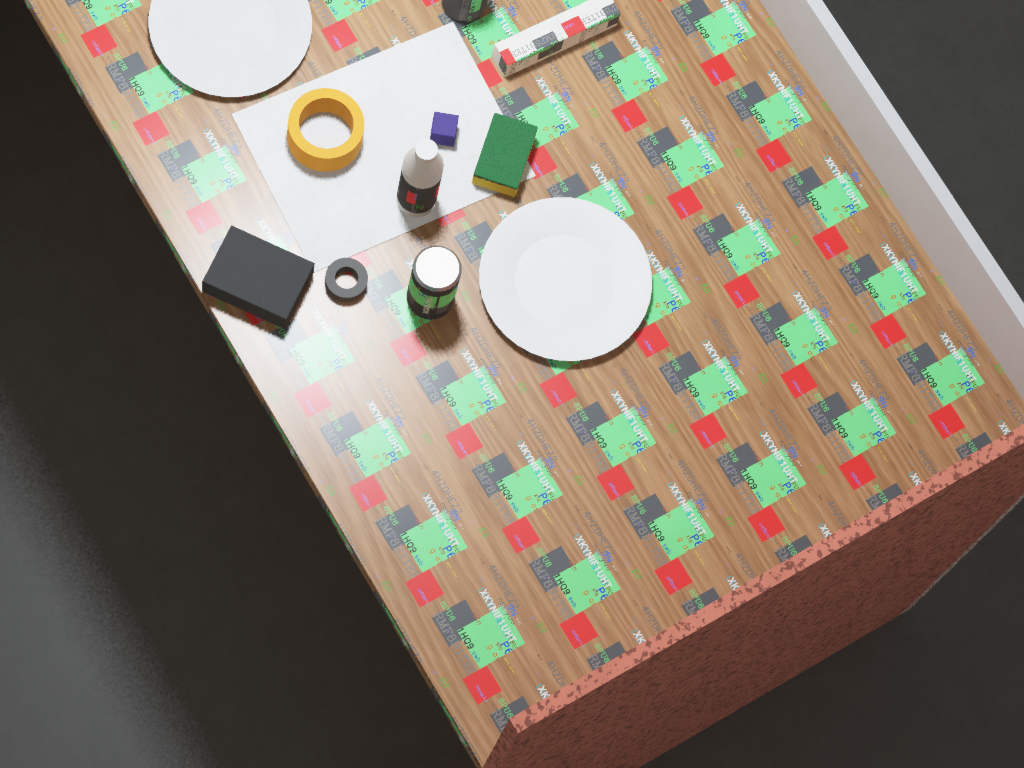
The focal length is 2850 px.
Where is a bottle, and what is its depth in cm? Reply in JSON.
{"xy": [420, 179], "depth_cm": 385.1}
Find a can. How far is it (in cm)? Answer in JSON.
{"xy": [433, 282], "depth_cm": 381.8}
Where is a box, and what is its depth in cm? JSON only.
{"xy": [258, 277], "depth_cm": 387.8}
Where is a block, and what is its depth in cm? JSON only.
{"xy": [444, 128], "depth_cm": 398.2}
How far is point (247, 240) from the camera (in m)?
3.89
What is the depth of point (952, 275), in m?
4.00
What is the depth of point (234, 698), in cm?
467.9
